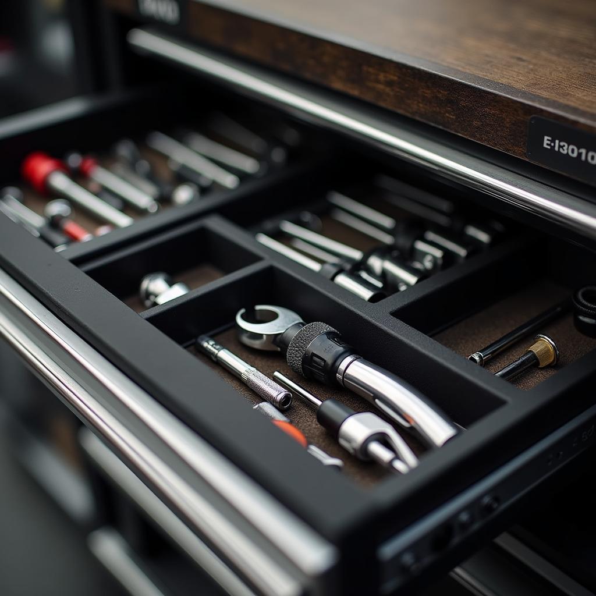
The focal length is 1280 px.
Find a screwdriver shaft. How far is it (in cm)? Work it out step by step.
Pixel: (246, 373)
Opposite edges: (197, 339), (290, 405)
Span in the image = sqrt((290 - 197)^2 + (405 - 339)^2) = 114 px
Actual span: about 8.7 cm
Depth = focal length * actual span / span in the image = 1280 * 8.7 / 114 = 97.7 cm
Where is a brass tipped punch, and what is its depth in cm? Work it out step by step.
Pixel: (532, 358)
Opposite edges: (496, 376), (556, 344)
Span in the image = sqrt((556 - 496)^2 + (376 - 344)^2) = 68 px
Actual span: about 5.1 cm
Depth = focal length * actual span / span in the image = 1280 * 5.1 / 68 = 96.0 cm
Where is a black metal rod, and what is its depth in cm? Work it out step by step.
Pixel: (519, 333)
Opposite edges: (472, 361), (569, 302)
Span in the image = sqrt((569 - 472)^2 + (361 - 302)^2) = 114 px
Actual span: about 8.8 cm
Depth = focal length * actual span / span in the image = 1280 * 8.8 / 114 = 98.8 cm
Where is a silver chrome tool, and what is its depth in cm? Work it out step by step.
Pixel: (341, 367)
Opposite edges: (240, 309), (456, 433)
Span in the image = sqrt((456 - 240)^2 + (433 - 309)^2) = 249 px
Actual span: about 18.3 cm
Depth = focal length * actual span / span in the image = 1280 * 18.3 / 249 = 94.1 cm
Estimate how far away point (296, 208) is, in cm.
120.5
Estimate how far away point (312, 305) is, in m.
1.001
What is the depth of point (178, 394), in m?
0.844
